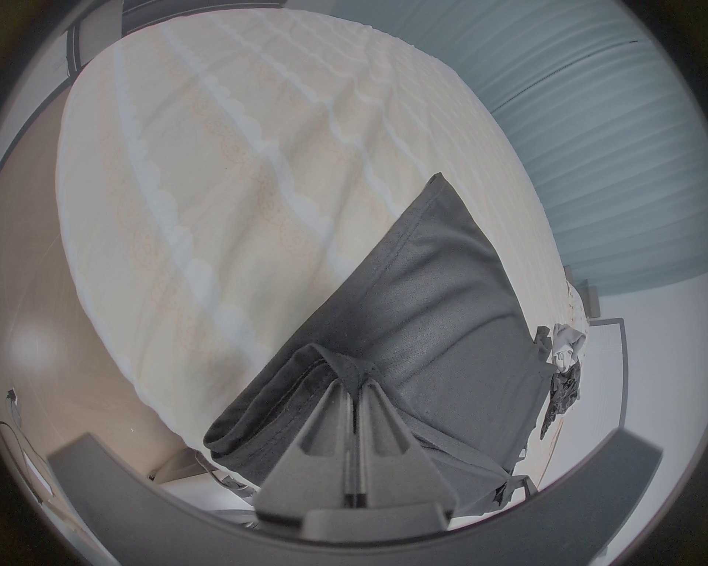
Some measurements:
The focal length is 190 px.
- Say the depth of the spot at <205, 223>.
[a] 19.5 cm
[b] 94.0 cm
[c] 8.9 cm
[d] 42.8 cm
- [c] 8.9 cm
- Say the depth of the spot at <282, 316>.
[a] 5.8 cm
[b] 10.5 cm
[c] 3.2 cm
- [b] 10.5 cm
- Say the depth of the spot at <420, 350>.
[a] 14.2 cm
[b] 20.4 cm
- [a] 14.2 cm
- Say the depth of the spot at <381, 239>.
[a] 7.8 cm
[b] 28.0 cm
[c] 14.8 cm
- [c] 14.8 cm
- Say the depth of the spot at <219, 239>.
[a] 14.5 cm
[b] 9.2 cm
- [b] 9.2 cm
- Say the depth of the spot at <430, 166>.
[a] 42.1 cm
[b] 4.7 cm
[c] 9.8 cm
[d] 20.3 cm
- [d] 20.3 cm
